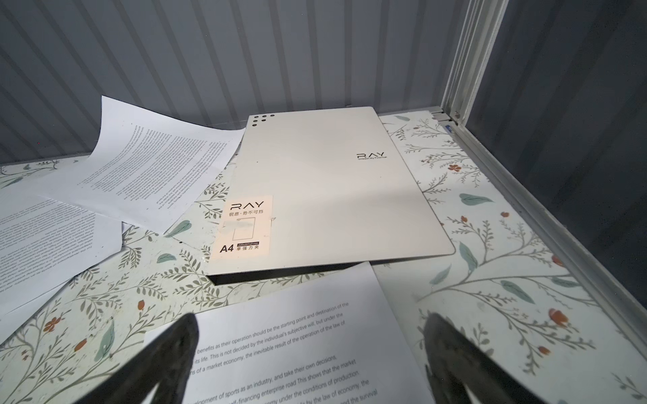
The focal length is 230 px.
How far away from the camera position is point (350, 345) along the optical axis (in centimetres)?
17.4

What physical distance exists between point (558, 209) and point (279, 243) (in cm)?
33.0

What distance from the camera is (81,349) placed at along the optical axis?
193mm

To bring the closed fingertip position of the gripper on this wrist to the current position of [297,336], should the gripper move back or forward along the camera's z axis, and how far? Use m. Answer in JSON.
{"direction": "forward", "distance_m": 0.088}

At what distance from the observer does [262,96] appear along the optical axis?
43.4 cm

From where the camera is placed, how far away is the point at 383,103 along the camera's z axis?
44.5 centimetres

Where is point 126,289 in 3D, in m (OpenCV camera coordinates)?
(-0.187, 0.088, 0.229)

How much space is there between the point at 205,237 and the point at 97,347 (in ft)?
0.397

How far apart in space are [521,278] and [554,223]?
128 millimetres

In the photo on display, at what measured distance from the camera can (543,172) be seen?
0.284 m

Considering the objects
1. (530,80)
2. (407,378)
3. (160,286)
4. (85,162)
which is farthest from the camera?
(85,162)

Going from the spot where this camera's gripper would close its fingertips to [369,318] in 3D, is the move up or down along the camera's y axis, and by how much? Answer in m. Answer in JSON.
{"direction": "down", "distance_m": 0.043}

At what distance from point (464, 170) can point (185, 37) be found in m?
0.460

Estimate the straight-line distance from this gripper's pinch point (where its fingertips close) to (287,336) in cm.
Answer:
10.7

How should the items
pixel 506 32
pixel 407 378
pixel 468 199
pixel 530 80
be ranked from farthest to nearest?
pixel 506 32
pixel 530 80
pixel 468 199
pixel 407 378

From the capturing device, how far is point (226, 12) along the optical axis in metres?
0.348

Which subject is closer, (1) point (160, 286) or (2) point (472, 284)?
(2) point (472, 284)

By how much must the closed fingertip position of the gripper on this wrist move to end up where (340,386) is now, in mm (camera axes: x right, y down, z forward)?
(21, 74, 63)

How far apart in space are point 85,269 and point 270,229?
21.0 cm

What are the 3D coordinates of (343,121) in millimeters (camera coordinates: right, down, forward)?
(56, -126, 404)

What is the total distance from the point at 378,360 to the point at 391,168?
8.55 inches

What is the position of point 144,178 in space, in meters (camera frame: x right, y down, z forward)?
(-0.267, -0.026, 0.362)

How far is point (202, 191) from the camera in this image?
325mm

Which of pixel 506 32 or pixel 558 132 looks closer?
pixel 558 132

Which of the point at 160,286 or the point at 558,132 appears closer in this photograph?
the point at 160,286

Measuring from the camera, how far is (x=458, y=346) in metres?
0.075

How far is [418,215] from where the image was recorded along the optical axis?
25.1 centimetres
